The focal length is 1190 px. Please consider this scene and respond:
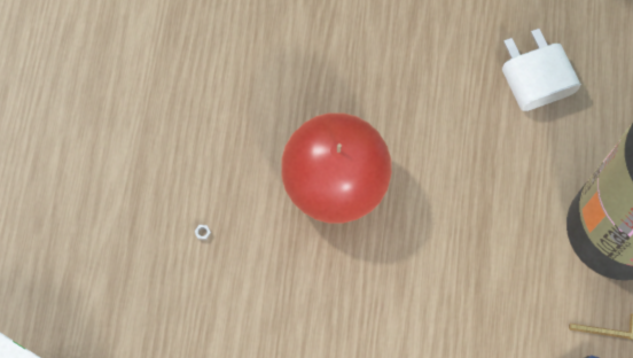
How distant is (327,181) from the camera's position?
785 mm

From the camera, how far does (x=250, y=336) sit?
0.817 m

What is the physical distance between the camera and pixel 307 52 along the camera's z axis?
0.886 meters

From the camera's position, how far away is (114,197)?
845 mm

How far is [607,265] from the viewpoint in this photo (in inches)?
32.15

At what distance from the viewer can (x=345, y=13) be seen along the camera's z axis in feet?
2.943

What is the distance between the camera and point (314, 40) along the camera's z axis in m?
0.889

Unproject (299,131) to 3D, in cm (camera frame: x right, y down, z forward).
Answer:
(-1.1, -3.2, 80.6)

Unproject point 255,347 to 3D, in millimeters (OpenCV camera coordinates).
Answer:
(-42, 115, 815)

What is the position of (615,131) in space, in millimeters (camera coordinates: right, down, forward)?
(217, -35, 873)

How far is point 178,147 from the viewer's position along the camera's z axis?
85.9 cm

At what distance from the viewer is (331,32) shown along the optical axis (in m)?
0.892
